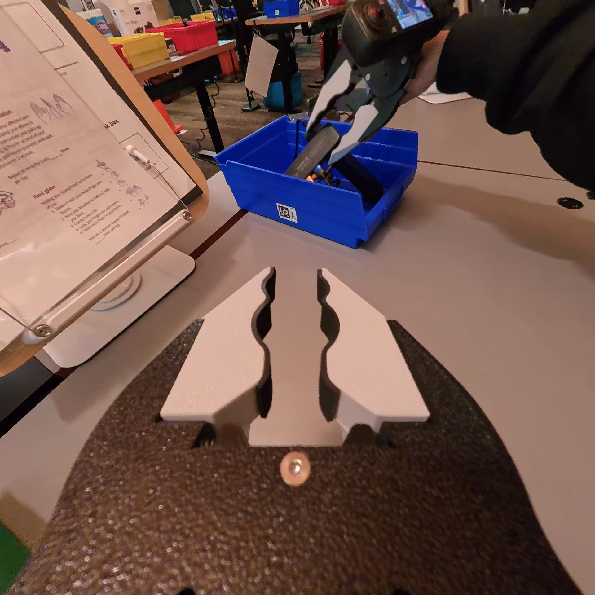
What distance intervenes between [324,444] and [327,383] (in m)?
0.206

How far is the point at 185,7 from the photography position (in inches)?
162.72

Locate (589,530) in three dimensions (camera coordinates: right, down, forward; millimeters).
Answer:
(224, 178, 191)

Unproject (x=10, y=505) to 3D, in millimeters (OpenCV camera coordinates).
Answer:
(-272, 197, 236)

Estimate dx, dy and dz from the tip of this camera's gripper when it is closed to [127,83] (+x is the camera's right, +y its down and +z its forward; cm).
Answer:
(-19.7, -23.4, 13.7)

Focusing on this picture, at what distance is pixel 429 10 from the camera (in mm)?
231

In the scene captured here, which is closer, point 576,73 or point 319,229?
point 576,73

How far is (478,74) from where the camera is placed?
0.259m

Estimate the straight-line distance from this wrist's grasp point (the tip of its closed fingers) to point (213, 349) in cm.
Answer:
8.2

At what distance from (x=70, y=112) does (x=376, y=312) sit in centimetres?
35.8

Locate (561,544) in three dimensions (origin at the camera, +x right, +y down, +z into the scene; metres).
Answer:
(0.199, 0.186, 0.188)

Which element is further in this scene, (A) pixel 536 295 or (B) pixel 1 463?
(A) pixel 536 295

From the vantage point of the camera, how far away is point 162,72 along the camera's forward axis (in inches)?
53.93

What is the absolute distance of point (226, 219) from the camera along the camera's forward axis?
494 millimetres

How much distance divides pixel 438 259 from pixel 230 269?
1.060 feet

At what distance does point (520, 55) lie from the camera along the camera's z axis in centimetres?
22.8

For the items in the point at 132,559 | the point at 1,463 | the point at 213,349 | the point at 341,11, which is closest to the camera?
the point at 132,559

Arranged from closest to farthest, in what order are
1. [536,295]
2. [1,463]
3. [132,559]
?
[132,559] < [1,463] < [536,295]

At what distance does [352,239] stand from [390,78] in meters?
0.193

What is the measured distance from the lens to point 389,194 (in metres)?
0.401

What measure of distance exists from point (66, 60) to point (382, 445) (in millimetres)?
416

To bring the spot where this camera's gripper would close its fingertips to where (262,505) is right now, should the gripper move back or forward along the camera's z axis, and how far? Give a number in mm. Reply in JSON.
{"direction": "back", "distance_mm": 108}

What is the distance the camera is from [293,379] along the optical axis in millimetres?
286

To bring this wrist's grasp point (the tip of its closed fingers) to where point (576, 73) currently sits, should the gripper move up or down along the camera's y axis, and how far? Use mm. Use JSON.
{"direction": "up", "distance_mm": 176}

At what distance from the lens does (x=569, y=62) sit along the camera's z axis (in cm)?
21.3

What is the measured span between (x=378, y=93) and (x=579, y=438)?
16.24 inches

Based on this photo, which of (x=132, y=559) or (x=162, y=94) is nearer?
(x=132, y=559)
